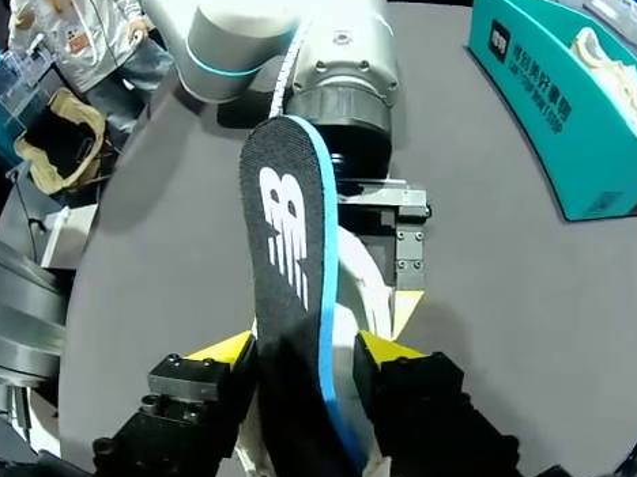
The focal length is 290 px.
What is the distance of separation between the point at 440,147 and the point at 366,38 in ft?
0.502

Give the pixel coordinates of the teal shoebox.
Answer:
(545, 108)

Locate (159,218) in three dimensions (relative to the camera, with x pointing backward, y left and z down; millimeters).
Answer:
(-313, 192, -24)

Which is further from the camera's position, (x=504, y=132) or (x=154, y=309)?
(x=504, y=132)

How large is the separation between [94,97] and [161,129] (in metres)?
0.870

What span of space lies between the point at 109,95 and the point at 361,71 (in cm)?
118.2

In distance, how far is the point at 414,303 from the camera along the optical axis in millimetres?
188

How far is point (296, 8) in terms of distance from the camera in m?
0.207

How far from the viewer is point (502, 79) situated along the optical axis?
0.310 metres

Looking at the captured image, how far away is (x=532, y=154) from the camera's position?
274 mm

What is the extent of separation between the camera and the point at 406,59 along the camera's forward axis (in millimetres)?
386

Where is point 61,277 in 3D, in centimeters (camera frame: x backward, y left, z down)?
(-57.5, 72.9, 12.1)

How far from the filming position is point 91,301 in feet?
0.908

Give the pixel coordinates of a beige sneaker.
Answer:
[619, 72]

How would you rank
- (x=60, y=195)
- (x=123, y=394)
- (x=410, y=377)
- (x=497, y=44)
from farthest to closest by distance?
(x=60, y=195) → (x=497, y=44) → (x=123, y=394) → (x=410, y=377)

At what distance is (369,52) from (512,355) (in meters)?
0.280

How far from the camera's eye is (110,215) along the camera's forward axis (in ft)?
1.093

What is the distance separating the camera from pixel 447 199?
10.50 inches
